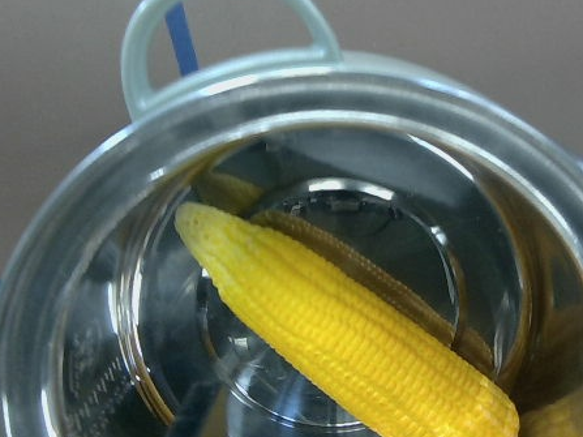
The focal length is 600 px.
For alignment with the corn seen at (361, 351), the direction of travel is left.
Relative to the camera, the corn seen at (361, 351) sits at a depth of 249 mm.
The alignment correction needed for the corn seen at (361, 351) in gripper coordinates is 11 mm to the left and 24 mm down.
